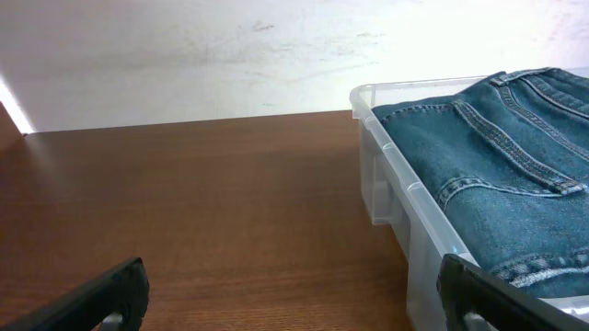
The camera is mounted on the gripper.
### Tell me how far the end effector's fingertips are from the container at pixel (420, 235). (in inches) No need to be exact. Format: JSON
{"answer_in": 4}

